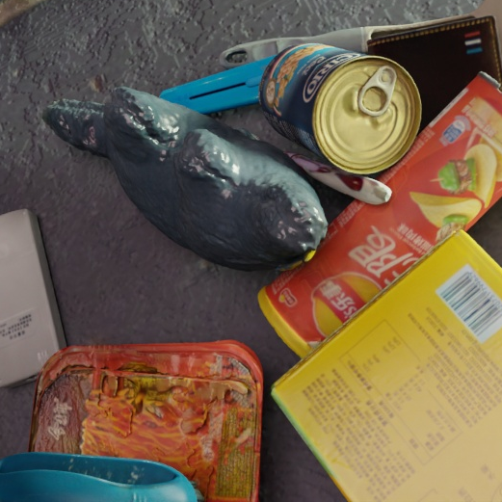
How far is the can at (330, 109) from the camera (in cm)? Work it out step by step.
Edge pixels: (260, 104), (421, 104)
Real size ≈ 11.1 cm
Size in the image = 421 - 260 = 161 px
Focal length ≈ 880 px
Depth = focal length × real size / size in the image = 880 × 11.1 / 161 = 60.7 cm
